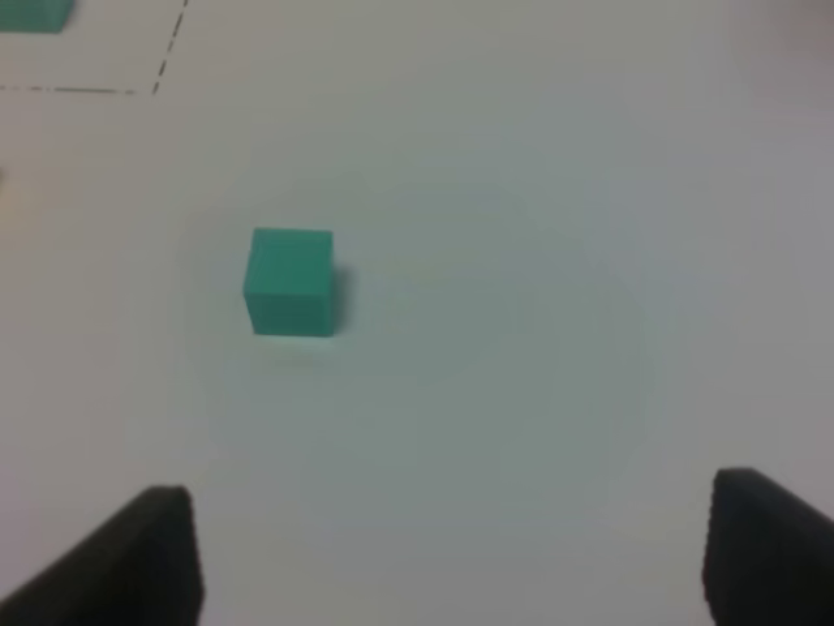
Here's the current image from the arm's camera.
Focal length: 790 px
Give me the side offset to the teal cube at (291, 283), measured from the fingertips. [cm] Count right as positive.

-5.6

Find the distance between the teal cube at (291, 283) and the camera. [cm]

37.6

